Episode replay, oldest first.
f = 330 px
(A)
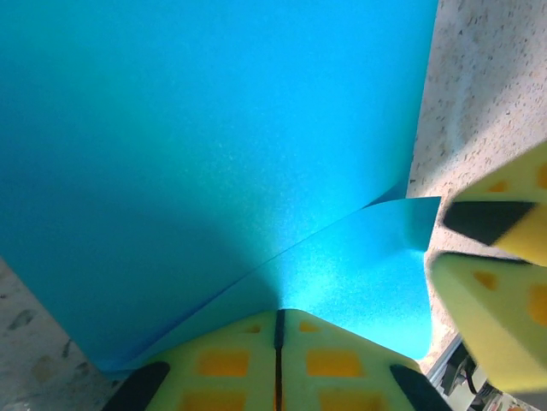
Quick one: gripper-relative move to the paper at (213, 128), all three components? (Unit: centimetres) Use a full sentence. The three-part move needed to put the fingertips on the paper at (213, 128) is 1.2 cm left, 5.8 cm up and 1.0 cm back.
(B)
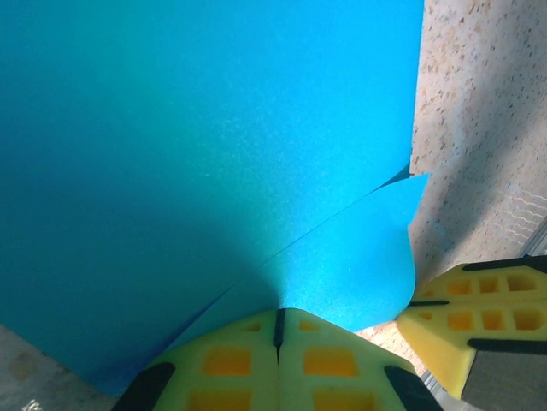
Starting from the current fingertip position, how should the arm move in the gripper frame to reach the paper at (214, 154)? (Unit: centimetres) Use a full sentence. Using the gripper's own axes, the move from the fingertips to the paper at (214, 154) is 1.2 cm left, 5.3 cm up and 0.9 cm back.
